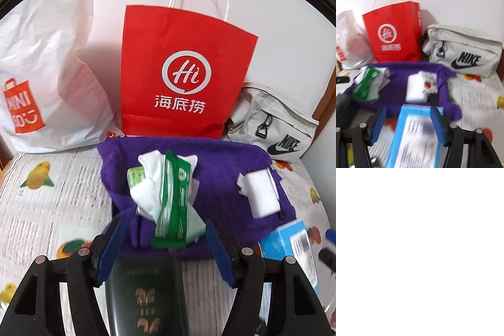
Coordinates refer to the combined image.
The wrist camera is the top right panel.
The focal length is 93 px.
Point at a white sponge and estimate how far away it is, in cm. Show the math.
Location: (415, 88)
Edge pixels: (416, 103), (418, 74)
Apparent size = √((418 − 416)² + (103 − 74)²) = 29 px
True size ≈ 8.0 cm
Distance from the camera = focal length × true size / apparent size = 93 × 8.0 / 29 = 25.7 cm
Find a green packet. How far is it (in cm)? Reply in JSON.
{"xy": [365, 83], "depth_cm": 28.6}
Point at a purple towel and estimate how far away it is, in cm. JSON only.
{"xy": [400, 79], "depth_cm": 34.4}
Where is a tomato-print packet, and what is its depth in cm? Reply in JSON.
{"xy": [429, 85], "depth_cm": 24.2}
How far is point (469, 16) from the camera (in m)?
0.267
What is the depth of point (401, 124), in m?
0.166
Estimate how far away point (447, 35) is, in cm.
27.1
